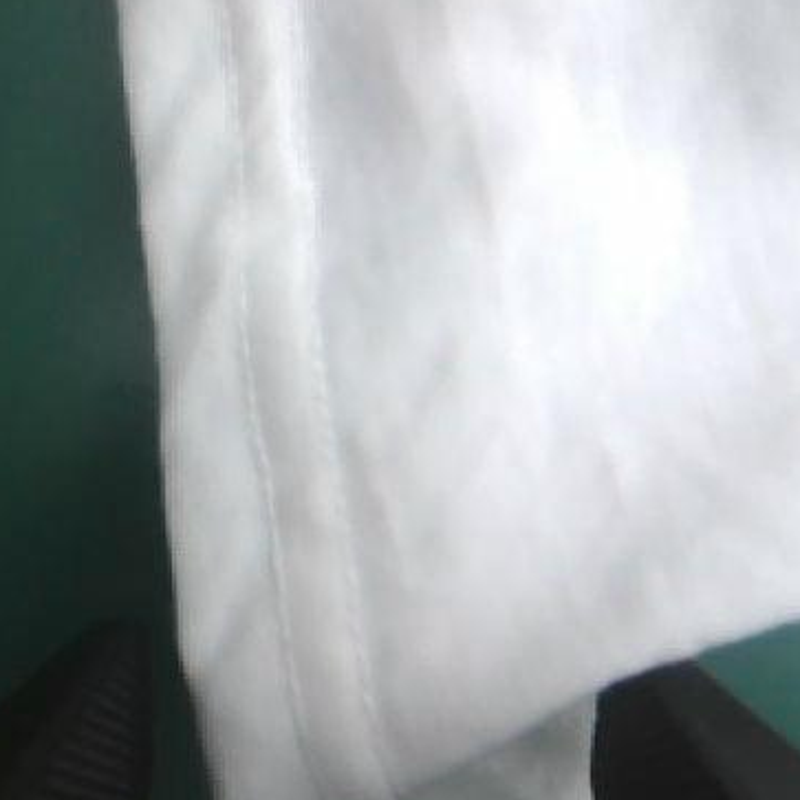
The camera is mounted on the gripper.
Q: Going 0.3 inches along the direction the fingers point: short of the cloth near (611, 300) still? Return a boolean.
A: true
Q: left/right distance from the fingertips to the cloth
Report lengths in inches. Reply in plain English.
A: 1.1 inches to the right, approximately.
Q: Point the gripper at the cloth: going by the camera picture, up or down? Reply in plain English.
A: Should be up.
